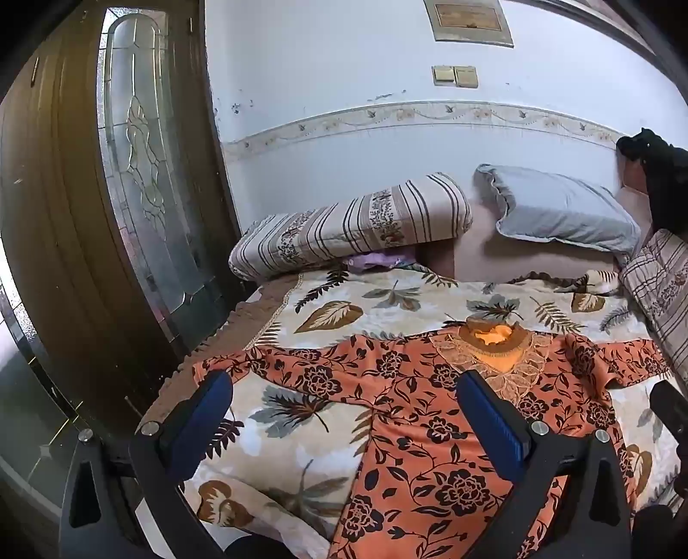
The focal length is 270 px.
Looking at this photo, is the point at (297, 494) or the point at (264, 180) farther from where the picture was taken? Answer: The point at (264, 180).
Judging by depth only, is the point at (134, 173) nearer to the viewer than the point at (231, 207)? Answer: Yes.
How far off is the point at (179, 276) from whoever took this picture? I need it in inches. Roughly is fine. Answer: 35 inches.
